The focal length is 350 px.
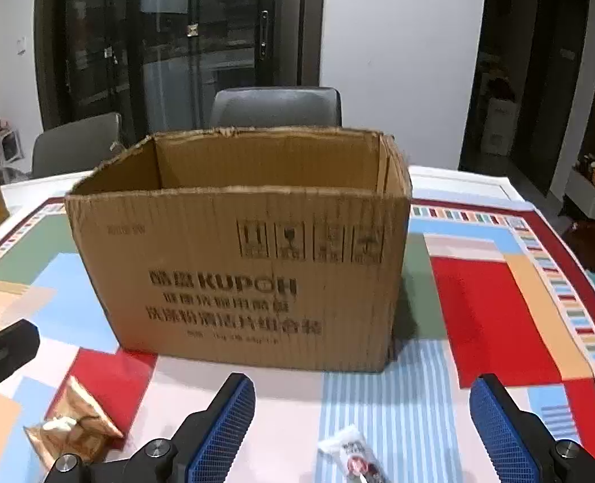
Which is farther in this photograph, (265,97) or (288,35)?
(288,35)

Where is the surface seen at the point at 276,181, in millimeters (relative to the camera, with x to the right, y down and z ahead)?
(-21, -57, 331)

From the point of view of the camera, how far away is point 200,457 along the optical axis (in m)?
0.071

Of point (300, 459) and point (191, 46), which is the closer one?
point (300, 459)

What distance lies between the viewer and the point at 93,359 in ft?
0.907

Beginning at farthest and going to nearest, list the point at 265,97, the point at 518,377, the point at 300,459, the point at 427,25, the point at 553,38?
1. the point at 553,38
2. the point at 427,25
3. the point at 265,97
4. the point at 518,377
5. the point at 300,459

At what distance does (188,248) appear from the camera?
20.7cm

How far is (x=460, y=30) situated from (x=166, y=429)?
1419 millimetres

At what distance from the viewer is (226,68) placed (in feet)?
4.608

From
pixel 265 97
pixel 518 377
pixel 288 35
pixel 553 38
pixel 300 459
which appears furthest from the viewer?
pixel 553 38

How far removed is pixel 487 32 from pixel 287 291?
400.6 centimetres

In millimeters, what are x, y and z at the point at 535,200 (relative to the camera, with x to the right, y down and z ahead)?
(1774, -367, 2210)

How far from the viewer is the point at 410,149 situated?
1.337 m

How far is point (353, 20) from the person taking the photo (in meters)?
1.107

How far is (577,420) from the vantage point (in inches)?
7.27

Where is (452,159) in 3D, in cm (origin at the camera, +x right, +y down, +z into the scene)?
(62.2, -35.5, 132.1)

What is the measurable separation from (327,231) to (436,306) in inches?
7.34

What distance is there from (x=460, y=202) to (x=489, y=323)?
27.4 cm

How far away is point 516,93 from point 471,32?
230.4 cm

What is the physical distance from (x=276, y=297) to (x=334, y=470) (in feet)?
0.393

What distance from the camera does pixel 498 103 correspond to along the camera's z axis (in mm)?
2773

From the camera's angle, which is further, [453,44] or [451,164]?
[451,164]

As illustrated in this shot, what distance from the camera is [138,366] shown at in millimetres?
270
